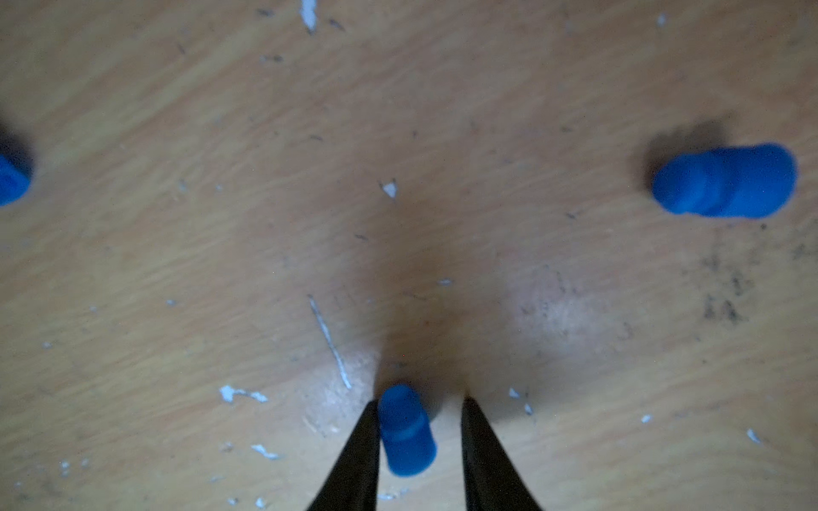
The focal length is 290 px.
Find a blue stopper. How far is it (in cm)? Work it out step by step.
Pixel: (410, 446)
Opposite edges: (381, 436), (429, 423)
Size in pixels = √((429 − 381)² + (436 − 423)²) = 50 px
Actual size ≈ 1.4 cm
Distance = focal length × actual size ÷ size in pixels = 290 × 1.4 ÷ 50 = 8.1 cm
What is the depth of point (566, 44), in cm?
6.8
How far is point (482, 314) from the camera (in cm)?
8.4
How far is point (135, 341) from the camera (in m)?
0.09
